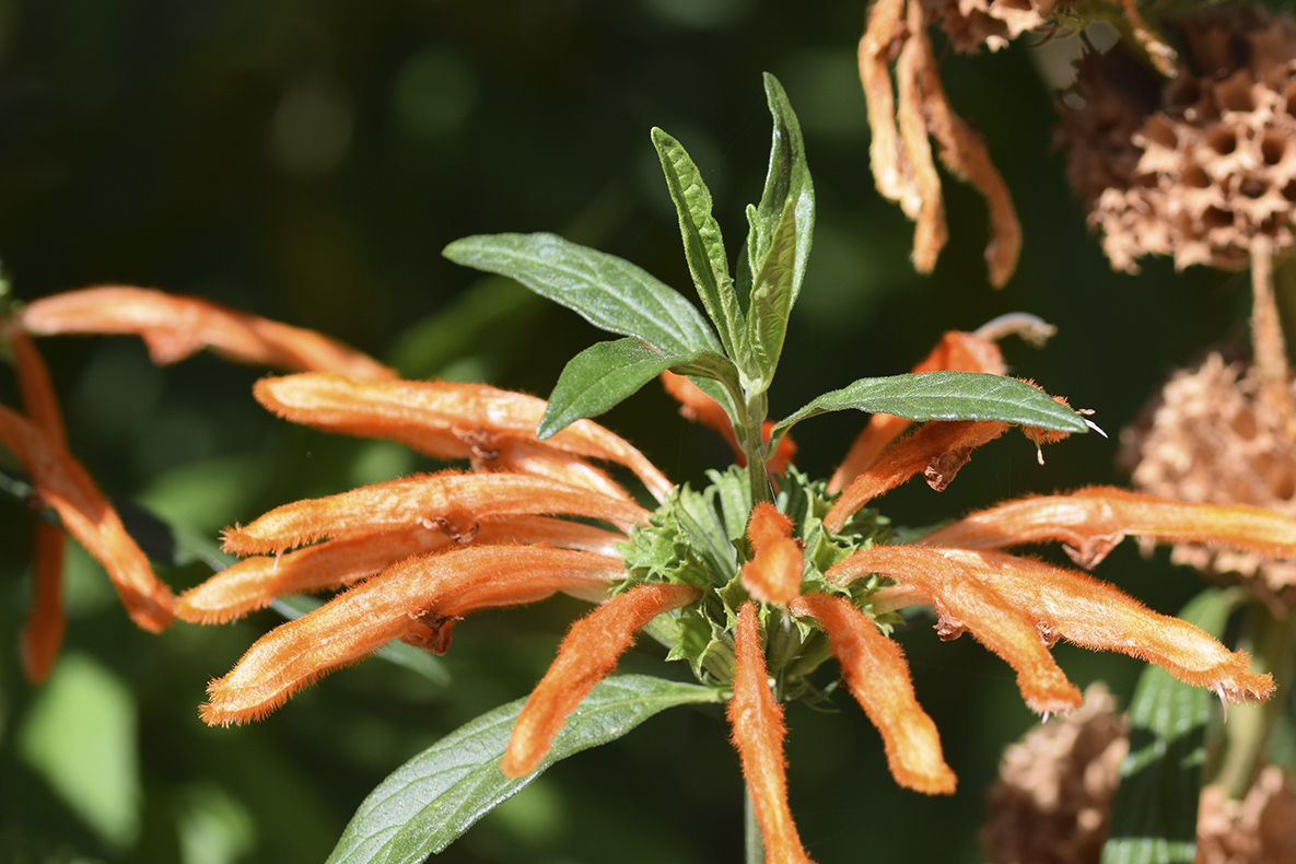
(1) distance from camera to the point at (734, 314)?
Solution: 20.9 centimetres
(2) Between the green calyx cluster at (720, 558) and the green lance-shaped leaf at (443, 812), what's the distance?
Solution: 4.0 centimetres
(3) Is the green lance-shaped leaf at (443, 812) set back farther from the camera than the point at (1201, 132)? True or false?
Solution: False
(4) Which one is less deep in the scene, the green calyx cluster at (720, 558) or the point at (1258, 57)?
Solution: The green calyx cluster at (720, 558)
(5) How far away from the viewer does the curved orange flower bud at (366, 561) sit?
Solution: 22.5 centimetres
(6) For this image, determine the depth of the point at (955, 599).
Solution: 20.5 centimetres
